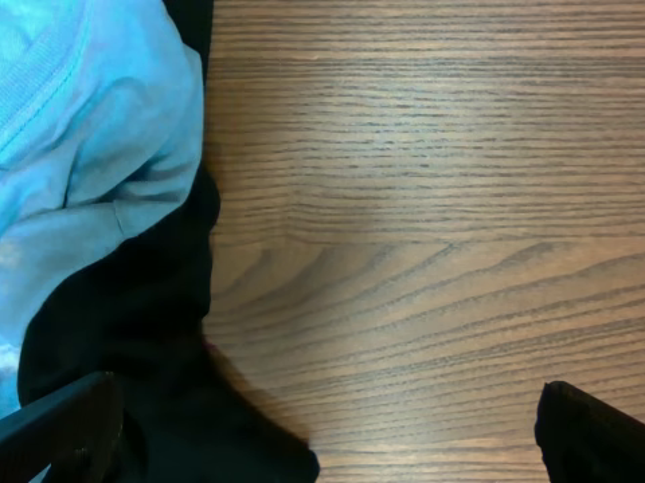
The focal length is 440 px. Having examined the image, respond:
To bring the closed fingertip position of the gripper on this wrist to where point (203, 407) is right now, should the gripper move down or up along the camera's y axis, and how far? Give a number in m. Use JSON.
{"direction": "down", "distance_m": 0.050}

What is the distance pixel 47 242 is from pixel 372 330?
15.7 cm

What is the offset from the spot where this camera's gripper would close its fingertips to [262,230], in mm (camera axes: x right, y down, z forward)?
(-31, -40, 124)

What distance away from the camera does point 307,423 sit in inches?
9.69

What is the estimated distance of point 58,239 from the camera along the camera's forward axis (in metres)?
0.179

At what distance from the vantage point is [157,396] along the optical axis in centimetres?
21.1

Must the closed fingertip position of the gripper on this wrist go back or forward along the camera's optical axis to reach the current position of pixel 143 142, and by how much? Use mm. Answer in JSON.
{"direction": "forward", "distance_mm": 85}

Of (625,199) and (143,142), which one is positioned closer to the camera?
(143,142)

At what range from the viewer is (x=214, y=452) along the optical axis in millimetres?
223

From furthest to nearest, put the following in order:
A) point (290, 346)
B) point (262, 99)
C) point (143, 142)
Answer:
point (290, 346) → point (262, 99) → point (143, 142)

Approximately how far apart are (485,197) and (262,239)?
0.376ft

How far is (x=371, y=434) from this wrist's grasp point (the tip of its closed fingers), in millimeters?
174

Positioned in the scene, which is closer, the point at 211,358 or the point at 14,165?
the point at 14,165

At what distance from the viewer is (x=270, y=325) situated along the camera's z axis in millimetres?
232

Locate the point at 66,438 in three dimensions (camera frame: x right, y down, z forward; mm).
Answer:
(-45, 35, 77)

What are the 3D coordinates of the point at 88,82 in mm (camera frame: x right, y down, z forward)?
(-94, -64, 176)

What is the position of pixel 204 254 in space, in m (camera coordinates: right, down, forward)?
(-0.057, 0.006, 0.215)

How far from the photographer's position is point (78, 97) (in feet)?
0.579

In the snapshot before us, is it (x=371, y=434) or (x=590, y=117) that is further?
(x=371, y=434)

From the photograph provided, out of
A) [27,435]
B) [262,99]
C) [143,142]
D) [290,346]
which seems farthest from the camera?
[290,346]

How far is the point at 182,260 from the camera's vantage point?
20.7cm

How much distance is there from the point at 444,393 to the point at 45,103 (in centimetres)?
24.2

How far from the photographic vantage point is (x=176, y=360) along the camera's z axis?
0.702ft

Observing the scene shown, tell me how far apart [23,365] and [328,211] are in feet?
0.494

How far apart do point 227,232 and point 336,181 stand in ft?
0.196

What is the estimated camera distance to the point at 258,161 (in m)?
0.212

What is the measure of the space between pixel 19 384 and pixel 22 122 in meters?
0.112
